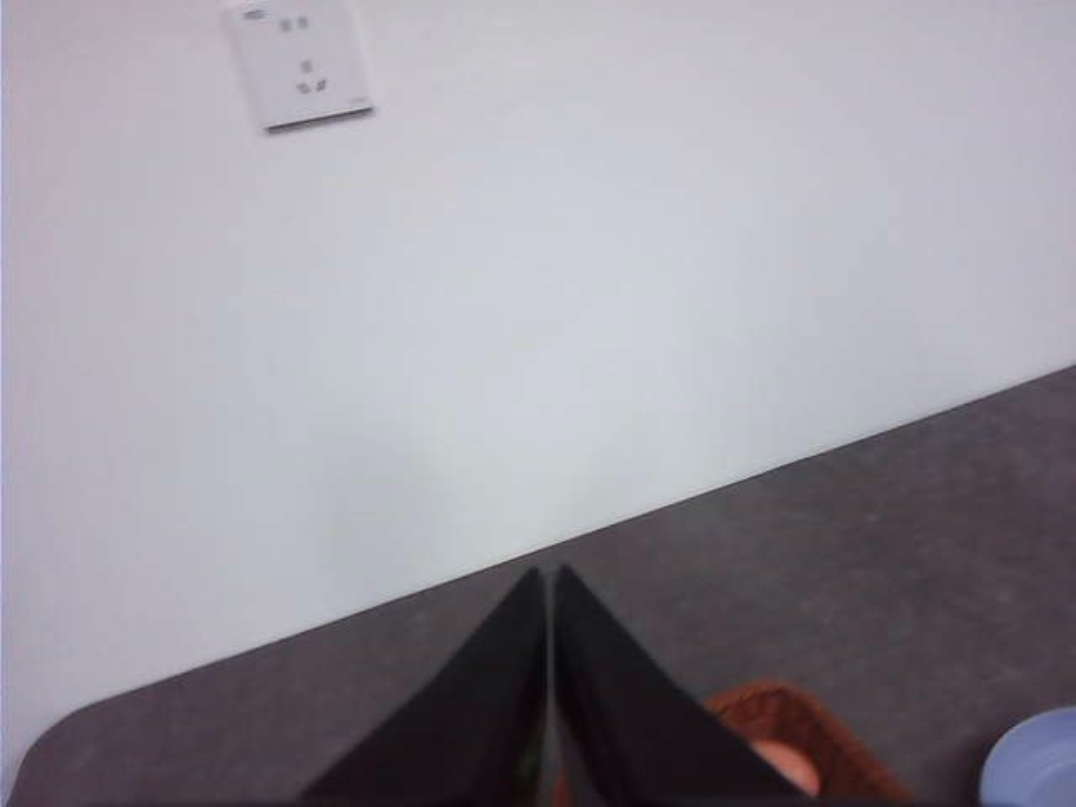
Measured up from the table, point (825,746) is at 5.4 cm.
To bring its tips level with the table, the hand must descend 43.2 cm.
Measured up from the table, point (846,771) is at 5.3 cm.
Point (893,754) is 0.0 cm above the table.
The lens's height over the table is 51.2 cm.
